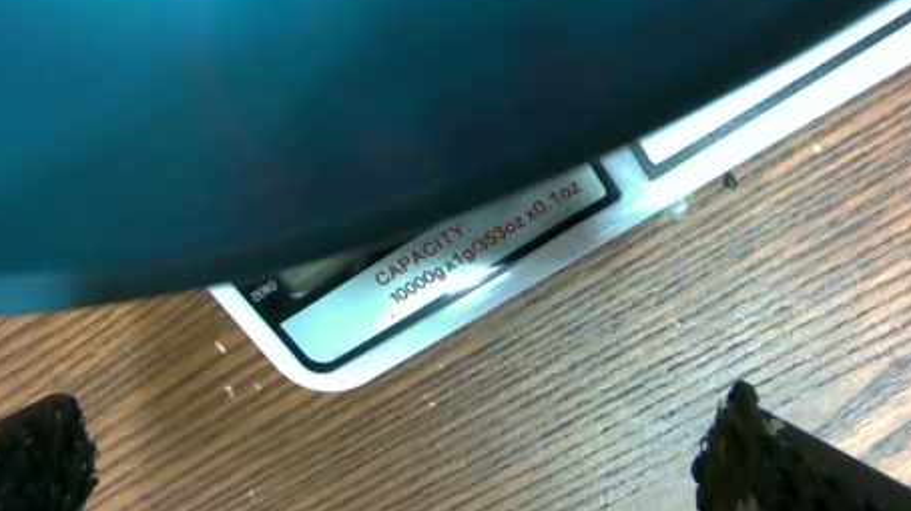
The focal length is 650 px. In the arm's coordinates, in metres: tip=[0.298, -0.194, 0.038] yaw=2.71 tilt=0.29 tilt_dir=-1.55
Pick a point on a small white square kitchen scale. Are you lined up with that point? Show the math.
Small white square kitchen scale: at (352, 311)
Where the gripper would land: (425, 348)
Gap right in the picture: about -0.015 m
Gap up in the picture: about 0.008 m
Picture right, in the arm's axes = (cos(yaw), sin(yaw)) = (cos(2.71), sin(2.71)) = (-0.908, 0.418)
Picture up, in the arm's axes = (-sin(yaw), cos(yaw)) = (-0.418, -0.908)
Move = gap right * picture right + gap up * picture up = -0.015 * (-0.908, 0.418) + 0.008 * (-0.418, -0.908) = (0.010, -0.014) m
New position = tip + move = (0.298, -0.194) + (0.010, -0.014) = (0.308, -0.208) m
Distance to move = sqrt(0.010^2 + (-0.014)^2) = 0.017 m
Lined up (within 0.02 m)? 0.017 < 0.02, so yes
